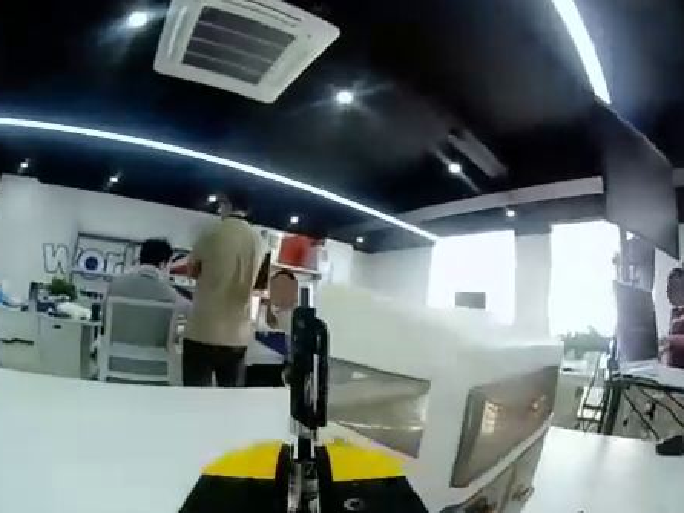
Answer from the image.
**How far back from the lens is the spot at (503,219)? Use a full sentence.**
From the viewpoint of this photo, the spot at (503,219) is 184.8 in away.

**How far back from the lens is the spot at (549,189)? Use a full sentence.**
From the viewpoint of this photo, the spot at (549,189) is 134.9 in away.

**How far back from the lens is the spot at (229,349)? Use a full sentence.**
From the viewpoint of this photo, the spot at (229,349) is 60.1 in away.

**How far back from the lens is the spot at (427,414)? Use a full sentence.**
From the viewpoint of this photo, the spot at (427,414) is 5.4 in away.

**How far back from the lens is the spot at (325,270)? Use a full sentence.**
From the viewpoint of this photo, the spot at (325,270) is 224.0 in away.

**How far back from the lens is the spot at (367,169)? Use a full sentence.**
From the viewpoint of this photo, the spot at (367,169) is 156.0 in away.

